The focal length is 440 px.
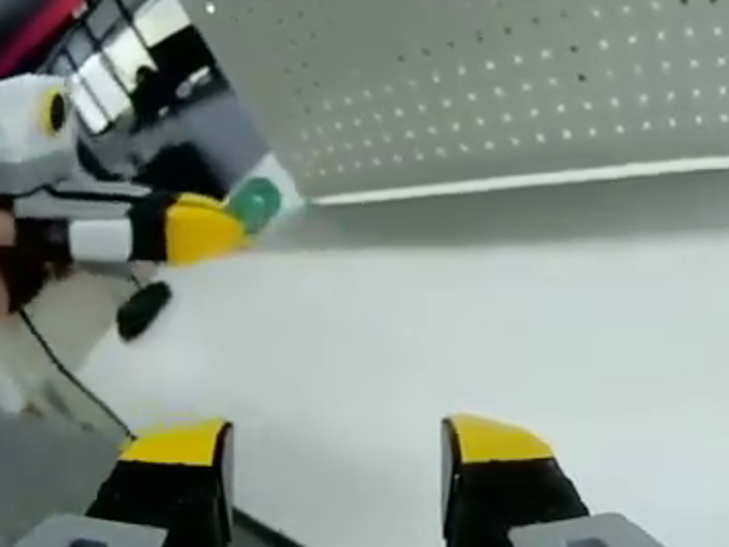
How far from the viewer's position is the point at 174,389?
1.347 feet

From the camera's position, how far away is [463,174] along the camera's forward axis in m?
0.431

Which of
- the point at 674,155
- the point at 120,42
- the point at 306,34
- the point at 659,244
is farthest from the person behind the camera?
the point at 120,42

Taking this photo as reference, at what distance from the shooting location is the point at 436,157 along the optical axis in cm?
42.9

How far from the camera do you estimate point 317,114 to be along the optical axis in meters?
0.449

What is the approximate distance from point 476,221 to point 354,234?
138 millimetres

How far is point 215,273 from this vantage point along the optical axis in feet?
1.806

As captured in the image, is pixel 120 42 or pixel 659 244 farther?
pixel 120 42

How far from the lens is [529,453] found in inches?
3.32

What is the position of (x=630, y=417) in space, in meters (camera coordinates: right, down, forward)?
(0.154, 0.088, 0.211)

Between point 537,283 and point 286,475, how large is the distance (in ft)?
0.761

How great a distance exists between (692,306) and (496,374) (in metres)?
0.145

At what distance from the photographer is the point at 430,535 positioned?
8.55 inches

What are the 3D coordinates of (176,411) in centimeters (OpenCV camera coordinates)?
(-17.7, 13.9, 38.2)

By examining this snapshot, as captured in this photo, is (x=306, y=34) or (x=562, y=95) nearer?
(x=562, y=95)

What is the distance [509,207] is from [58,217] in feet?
1.188

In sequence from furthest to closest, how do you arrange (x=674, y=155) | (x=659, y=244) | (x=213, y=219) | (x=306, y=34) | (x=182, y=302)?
(x=182, y=302) → (x=306, y=34) → (x=674, y=155) → (x=659, y=244) → (x=213, y=219)

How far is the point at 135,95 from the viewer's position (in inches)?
105.24

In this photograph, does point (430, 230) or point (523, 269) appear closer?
point (523, 269)

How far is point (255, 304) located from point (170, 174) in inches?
98.88

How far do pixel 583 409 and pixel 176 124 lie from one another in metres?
2.858

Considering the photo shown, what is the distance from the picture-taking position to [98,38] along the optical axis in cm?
416.4

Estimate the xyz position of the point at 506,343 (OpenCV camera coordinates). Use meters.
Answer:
(0.099, 0.051, 0.294)
